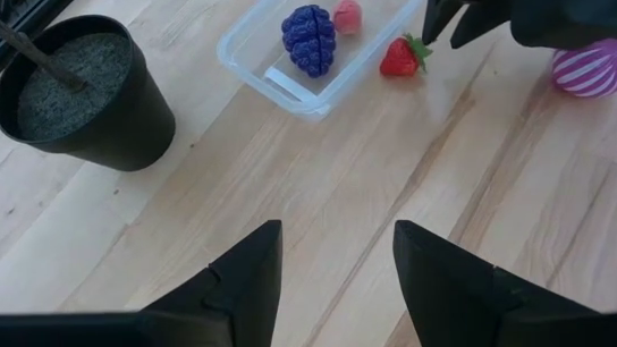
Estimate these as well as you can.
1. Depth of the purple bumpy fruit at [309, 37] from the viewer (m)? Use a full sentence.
The depth of the purple bumpy fruit at [309, 37] is 0.319 m.
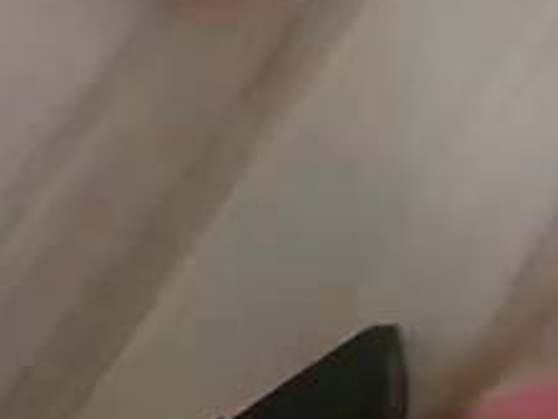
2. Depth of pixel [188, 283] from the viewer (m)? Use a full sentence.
The depth of pixel [188, 283] is 0.109 m.
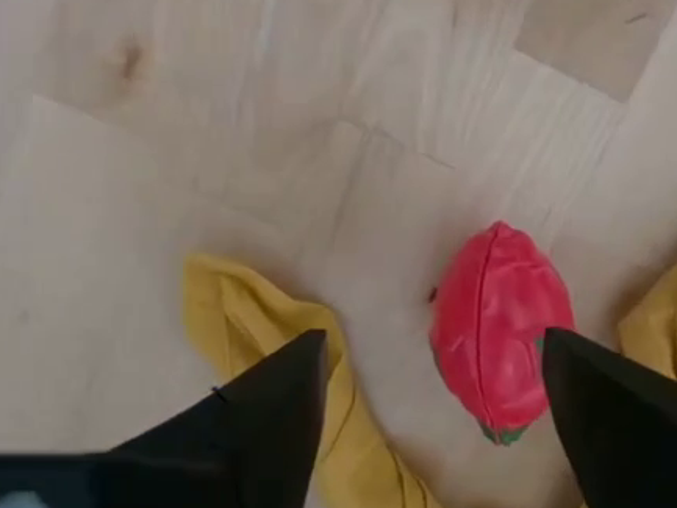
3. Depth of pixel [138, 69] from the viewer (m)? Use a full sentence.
The depth of pixel [138, 69] is 0.171 m.
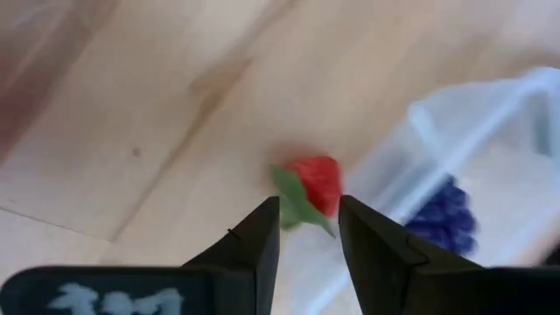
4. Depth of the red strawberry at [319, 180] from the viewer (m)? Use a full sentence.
The depth of the red strawberry at [319, 180] is 0.130 m.
